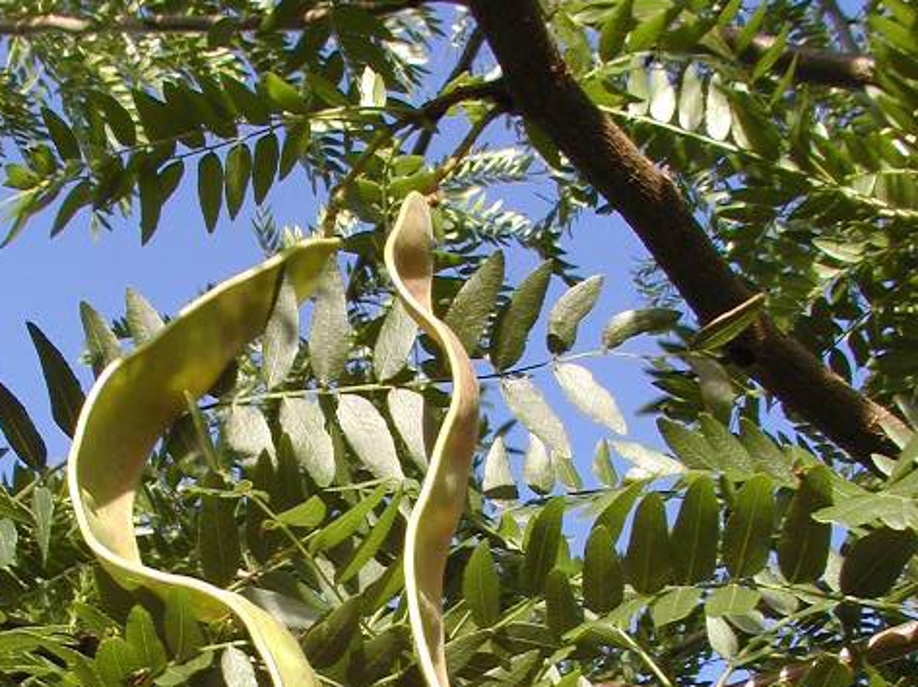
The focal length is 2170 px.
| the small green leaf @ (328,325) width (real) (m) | 0.010 |
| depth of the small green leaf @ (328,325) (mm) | 541 |
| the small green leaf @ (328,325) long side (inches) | 1.2 |
